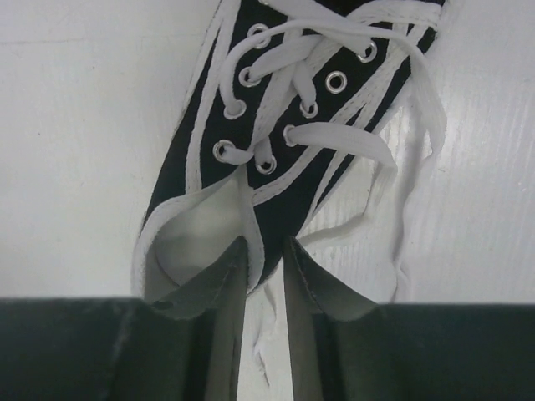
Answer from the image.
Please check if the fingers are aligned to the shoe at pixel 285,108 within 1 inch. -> No
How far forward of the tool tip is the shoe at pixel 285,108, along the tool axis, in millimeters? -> 26 millimeters in the pointing direction.
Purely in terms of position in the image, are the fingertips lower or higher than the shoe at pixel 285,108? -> The fingertips are lower in the image.
